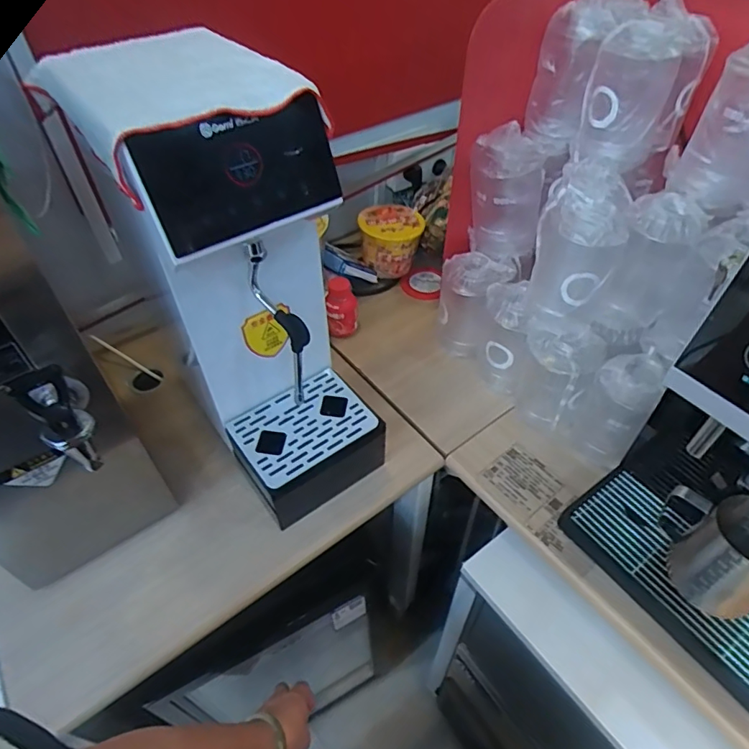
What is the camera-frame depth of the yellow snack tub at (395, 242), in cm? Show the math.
Edge pixels: (391, 204), (391, 279)
Physical size across the line of sight ≈ 15.5 cm
Apparent size = 279 - 204 = 75 px
Focal length ≈ 510 px
Depth = focal length * physical size / apparent size = 510 * 15.5 / 75 = 105.4 cm
